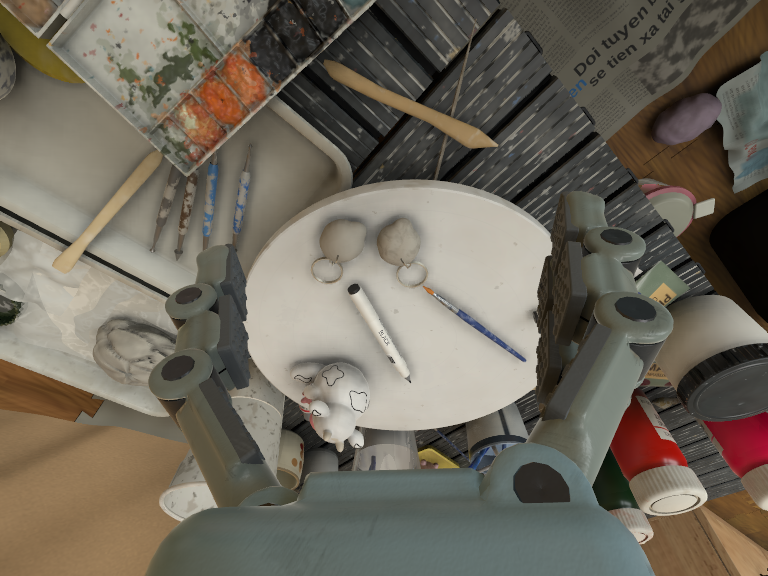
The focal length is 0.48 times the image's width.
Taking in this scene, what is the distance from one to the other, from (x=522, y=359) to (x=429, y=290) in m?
0.123

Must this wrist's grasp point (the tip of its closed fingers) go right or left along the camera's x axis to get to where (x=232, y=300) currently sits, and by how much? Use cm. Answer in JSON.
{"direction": "left", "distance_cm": 5.0}

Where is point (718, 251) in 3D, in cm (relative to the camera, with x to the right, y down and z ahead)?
(43.9, -4.8, 50.0)

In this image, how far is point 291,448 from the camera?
0.508 metres

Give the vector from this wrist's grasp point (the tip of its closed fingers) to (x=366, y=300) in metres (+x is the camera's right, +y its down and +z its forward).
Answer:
(-0.017, 0.022, 0.154)

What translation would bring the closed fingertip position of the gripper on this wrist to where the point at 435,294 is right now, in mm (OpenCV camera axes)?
(38, 17, 154)

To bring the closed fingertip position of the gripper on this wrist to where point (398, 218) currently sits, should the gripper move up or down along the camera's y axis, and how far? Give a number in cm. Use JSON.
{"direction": "up", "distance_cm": 3.6}

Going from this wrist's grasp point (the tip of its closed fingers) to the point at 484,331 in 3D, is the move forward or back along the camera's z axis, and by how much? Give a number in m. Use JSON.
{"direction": "forward", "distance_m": 0.179}

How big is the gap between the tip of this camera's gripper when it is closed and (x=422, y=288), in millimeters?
159

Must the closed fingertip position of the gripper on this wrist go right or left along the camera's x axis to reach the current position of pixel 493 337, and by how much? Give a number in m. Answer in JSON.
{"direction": "right", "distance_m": 0.092}

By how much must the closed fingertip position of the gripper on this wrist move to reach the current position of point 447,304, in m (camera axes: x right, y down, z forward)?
(0.048, 0.026, 0.159)

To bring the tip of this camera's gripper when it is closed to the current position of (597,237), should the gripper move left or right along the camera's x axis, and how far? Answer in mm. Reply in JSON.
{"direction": "right", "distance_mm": 56}

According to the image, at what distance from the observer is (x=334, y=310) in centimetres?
31.7

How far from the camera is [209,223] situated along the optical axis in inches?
12.62

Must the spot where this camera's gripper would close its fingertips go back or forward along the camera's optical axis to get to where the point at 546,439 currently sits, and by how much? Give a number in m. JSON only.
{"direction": "back", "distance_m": 0.079}

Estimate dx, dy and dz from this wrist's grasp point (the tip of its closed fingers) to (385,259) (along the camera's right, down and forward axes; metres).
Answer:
(-0.002, -0.007, 0.120)

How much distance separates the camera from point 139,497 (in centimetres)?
48.9

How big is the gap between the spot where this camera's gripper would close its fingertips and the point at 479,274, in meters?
0.164
